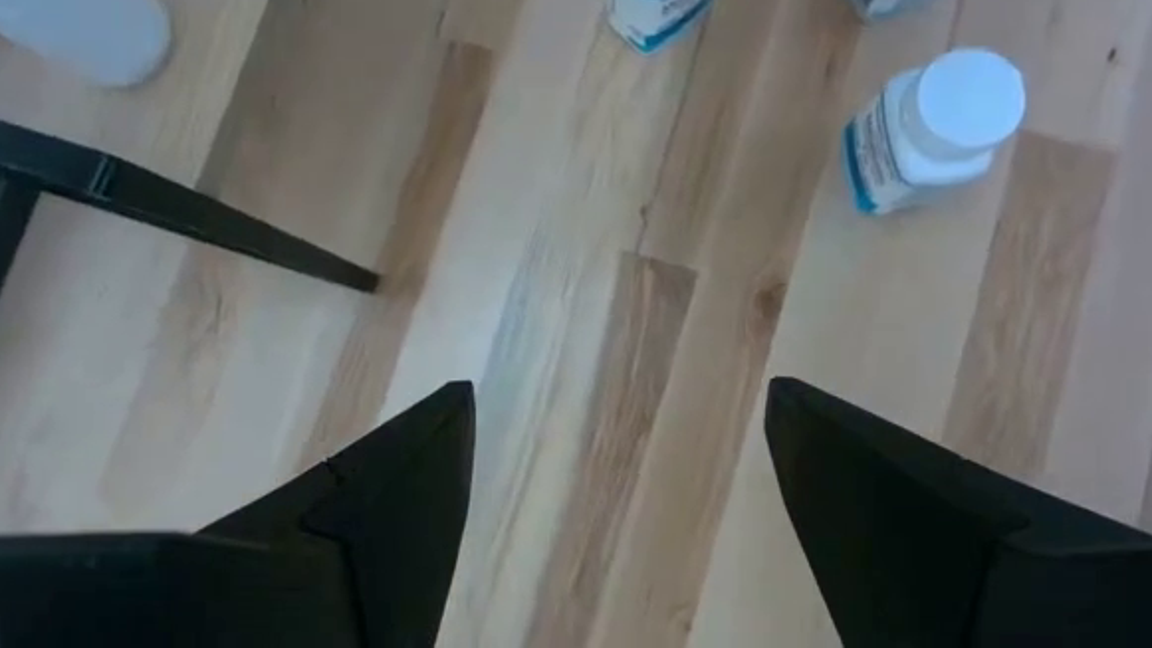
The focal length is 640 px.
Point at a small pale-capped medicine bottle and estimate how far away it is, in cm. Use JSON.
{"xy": [922, 139], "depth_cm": 24.6}
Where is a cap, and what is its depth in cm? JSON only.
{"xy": [972, 94], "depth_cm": 23.8}
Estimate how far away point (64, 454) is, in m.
0.338
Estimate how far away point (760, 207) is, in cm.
32.3
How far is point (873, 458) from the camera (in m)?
0.075
